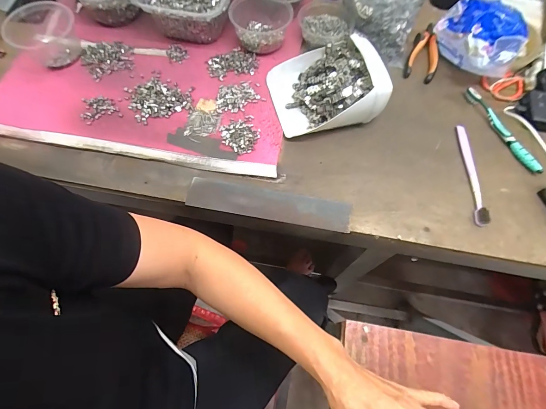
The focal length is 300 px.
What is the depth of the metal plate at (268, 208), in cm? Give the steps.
Edge pixels: (188, 189), (349, 218)
True size across the view ~ 24.9 cm
Apparent size = sqrt((349 - 188)**2 + (218 - 189)**2) = 164 px
Depth = focal length * true size / apparent size = 300 * 24.9 / 164 = 45.5 cm
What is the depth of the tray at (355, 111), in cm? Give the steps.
Edge pixels: (275, 112), (386, 69)
True size across the view ~ 19.9 cm
Apparent size = sqrt((386 - 275)**2 + (112 - 69)**2) = 119 px
Depth = focal length * true size / apparent size = 300 * 19.9 / 119 = 50.2 cm
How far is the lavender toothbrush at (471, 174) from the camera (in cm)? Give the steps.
Edge pixels: (462, 126), (483, 226)
True size across the view ~ 16.3 cm
Apparent size = sqrt((483 - 462)**2 + (226 - 126)**2) = 102 px
Depth = focal length * true size / apparent size = 300 * 16.3 / 102 = 47.9 cm
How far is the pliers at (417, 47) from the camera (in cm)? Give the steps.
Edge pixels: (429, 23), (408, 77)
True size across the view ~ 11.2 cm
Apparent size = sqrt((429 - 408)**2 + (77 - 23)**2) = 58 px
Depth = focal length * true size / apparent size = 300 * 11.2 / 58 = 57.9 cm
